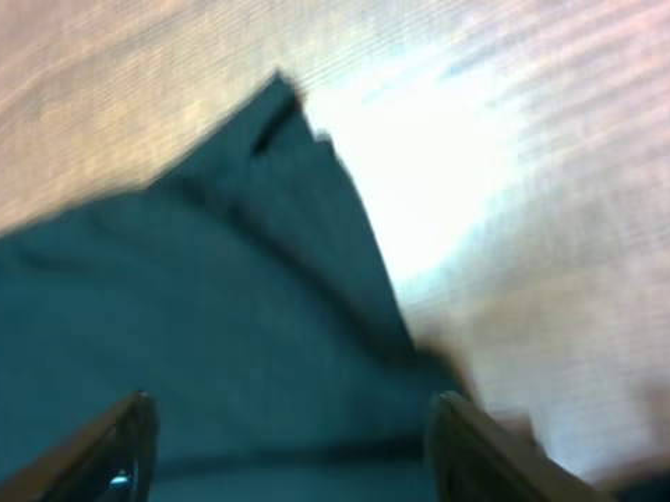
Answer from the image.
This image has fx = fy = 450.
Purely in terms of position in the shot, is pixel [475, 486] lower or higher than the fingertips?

Lower.

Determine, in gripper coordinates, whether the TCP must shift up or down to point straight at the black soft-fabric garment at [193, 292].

Down.

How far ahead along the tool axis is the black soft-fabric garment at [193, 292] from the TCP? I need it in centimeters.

15.3 centimetres.

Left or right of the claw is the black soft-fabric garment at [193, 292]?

Left.

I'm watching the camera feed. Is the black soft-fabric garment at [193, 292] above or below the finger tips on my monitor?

Above.

